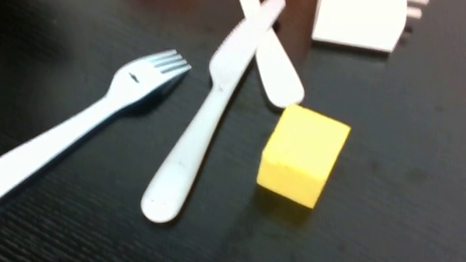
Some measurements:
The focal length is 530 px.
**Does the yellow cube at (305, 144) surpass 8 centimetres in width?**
Nope

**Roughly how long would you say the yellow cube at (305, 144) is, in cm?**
4.8 centimetres

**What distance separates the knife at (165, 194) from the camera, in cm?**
29.4 centimetres

